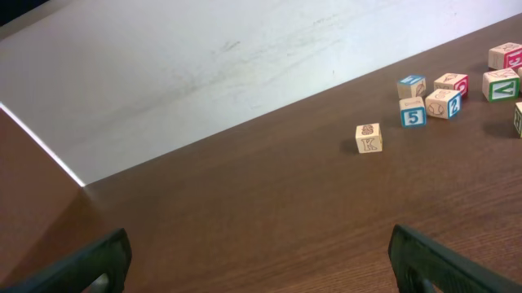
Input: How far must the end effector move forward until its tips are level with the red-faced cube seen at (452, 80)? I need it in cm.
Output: about 31.7 cm
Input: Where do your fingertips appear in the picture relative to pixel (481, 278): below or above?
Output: above
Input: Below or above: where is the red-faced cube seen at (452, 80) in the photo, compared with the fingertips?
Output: above
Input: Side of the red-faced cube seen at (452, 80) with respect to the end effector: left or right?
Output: right
